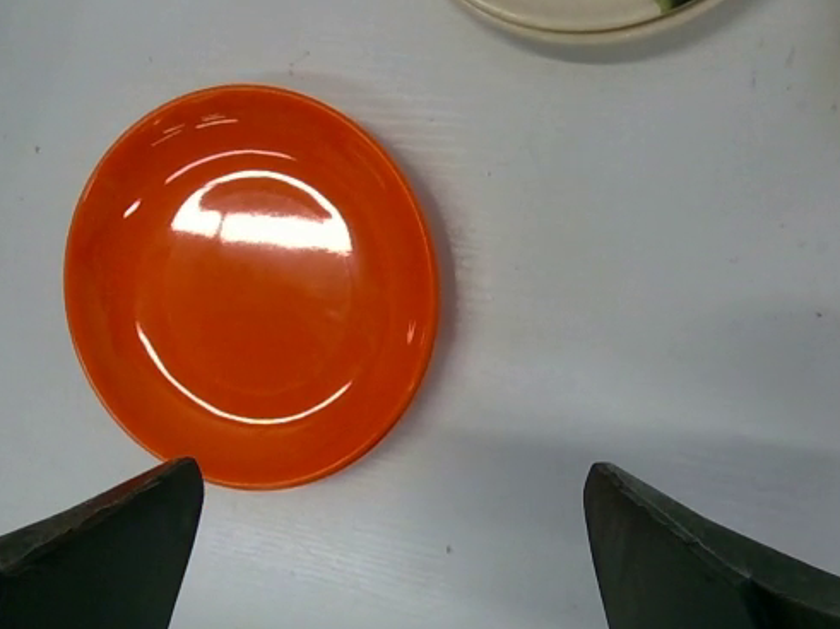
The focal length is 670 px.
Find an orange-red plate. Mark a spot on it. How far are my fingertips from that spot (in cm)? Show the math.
Where the fingertips would meet: pixel (389, 478), depth ≈ 14.9 cm
Orange-red plate: pixel (254, 284), depth ≈ 26.9 cm
Ahead = object depth - fingertip depth = 26.9 - 14.9 = 12.0 cm
Right of the fingertips ≈ -5.9 cm
Down from the fingertips ≈ -6.2 cm
Distance = √(ahead² + right² + down²) = √(12.0² + (-5.9)² + (-6.2)²) = 14.7 cm
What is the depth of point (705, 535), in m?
0.098
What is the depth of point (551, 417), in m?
0.255
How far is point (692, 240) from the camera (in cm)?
23.9
